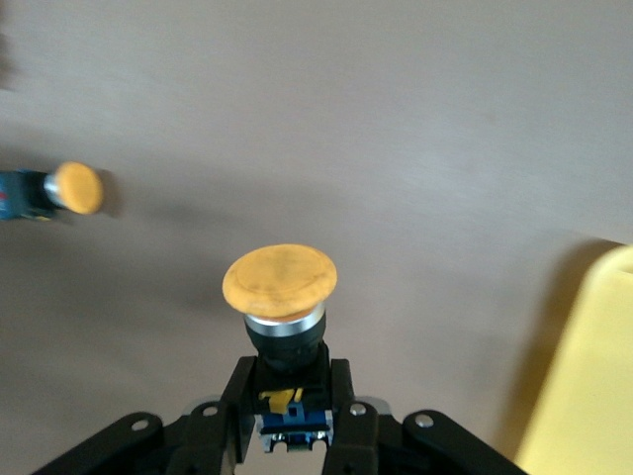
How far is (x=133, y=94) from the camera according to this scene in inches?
11.52

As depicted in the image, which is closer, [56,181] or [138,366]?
[56,181]

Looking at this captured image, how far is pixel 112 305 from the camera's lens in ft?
1.046

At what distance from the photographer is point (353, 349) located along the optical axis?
12.52 inches

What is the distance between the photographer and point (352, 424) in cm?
10.9

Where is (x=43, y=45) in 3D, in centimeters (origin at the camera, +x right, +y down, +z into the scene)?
(-21.0, -14.8, 28.9)

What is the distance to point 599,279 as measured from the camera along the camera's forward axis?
27.4cm

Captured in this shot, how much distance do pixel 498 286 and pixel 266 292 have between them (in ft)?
0.809

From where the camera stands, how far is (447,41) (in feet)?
0.916

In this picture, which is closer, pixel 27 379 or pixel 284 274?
pixel 284 274

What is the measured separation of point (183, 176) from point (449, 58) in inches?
8.69

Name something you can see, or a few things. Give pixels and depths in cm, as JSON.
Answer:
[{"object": "round orange-yellow cap", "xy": [280, 297], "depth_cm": 11.8}]

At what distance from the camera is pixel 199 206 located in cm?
30.4

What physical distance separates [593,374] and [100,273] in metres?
0.417

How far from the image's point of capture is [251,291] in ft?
0.397

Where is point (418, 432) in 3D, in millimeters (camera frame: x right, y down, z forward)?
(27, 53, 104)

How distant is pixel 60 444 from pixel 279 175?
0.311m

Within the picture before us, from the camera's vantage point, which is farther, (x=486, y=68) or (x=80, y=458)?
(x=486, y=68)
